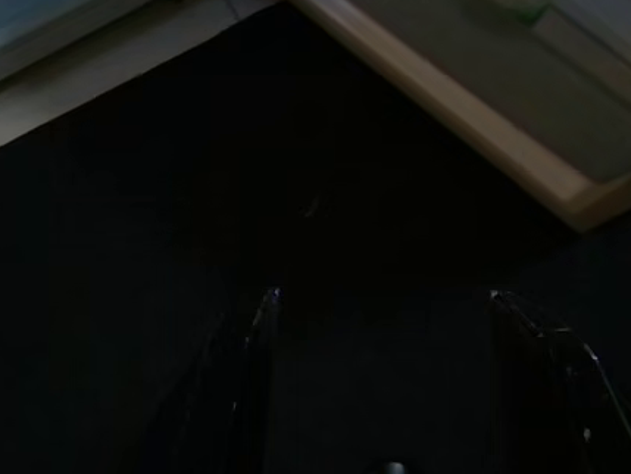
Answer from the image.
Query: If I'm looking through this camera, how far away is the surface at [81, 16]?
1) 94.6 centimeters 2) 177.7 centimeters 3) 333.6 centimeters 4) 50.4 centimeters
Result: 4
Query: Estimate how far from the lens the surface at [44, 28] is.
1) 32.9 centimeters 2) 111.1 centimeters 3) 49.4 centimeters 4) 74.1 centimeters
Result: 3
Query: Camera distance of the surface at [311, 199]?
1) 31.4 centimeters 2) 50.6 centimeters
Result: 2
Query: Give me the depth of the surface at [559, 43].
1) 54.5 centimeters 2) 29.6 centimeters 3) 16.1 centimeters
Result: 2
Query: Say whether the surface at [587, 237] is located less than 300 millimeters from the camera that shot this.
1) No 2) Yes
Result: 1
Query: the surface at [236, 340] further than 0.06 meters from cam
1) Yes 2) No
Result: 1
